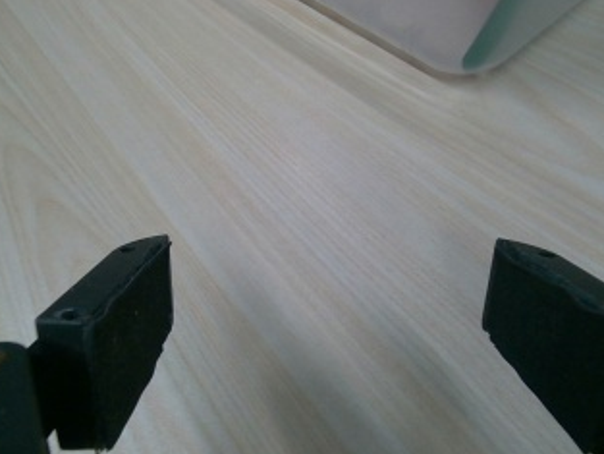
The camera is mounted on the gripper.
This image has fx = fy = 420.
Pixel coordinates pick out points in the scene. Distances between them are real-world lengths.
**Question:** Calculate the distance from the point at (278,85) to the point at (195,62). Reply in plain English.
**Answer:** The distance is about 0.047 metres.

**Question:** Calculate the distance from the point at (97,85) to the point at (182,155). Reply in plain English.
**Answer:** The distance is about 0.071 metres.

**Question:** Calculate the distance from the point at (340,80) to the point at (303,340). Reply in plain English.
**Answer:** The distance is about 0.118 metres.

**Question:** Depth-wise, which is further back, the point at (195,62) or the point at (303,340)? Reply in plain English.
**Answer:** The farther one is the point at (195,62).

**Question:** From the camera's viewpoint, is the point at (182,155) closer in than the point at (97,85)? Return a boolean.
**Answer:** true

